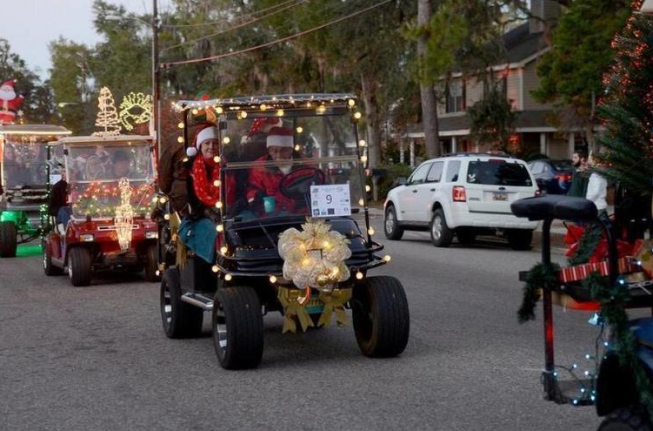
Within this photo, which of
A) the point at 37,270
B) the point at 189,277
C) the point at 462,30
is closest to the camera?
the point at 189,277

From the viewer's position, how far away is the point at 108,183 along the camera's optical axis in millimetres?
17990

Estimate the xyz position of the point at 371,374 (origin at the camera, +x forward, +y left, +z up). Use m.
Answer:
(9.37, -0.37, -1.30)

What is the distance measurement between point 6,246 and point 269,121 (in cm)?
1254

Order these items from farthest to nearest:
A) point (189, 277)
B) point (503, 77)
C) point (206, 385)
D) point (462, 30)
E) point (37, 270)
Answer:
point (503, 77) → point (462, 30) → point (37, 270) → point (189, 277) → point (206, 385)

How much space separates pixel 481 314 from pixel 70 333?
454 cm

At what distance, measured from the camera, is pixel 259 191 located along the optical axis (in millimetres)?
10432

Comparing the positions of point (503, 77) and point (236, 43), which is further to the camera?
point (236, 43)

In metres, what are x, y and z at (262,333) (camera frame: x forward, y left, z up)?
(9.53, 0.53, -0.98)

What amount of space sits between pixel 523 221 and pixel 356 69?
27326 millimetres

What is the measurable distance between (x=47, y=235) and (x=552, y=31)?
30.3 meters

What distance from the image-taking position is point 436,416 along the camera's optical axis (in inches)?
307

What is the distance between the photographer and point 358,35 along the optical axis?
45.5 meters

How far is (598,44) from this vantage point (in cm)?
3507

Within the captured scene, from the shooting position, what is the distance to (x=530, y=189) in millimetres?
22664

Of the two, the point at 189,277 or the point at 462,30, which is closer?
the point at 189,277

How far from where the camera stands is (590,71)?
3519 cm

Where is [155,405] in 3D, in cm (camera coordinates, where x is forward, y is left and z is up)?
(839, 126, -139)

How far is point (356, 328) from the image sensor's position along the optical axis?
10.4m

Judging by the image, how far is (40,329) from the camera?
12.5 m

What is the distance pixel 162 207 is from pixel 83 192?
5426 mm

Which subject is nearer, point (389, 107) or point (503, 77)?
point (503, 77)

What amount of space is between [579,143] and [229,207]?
136 ft
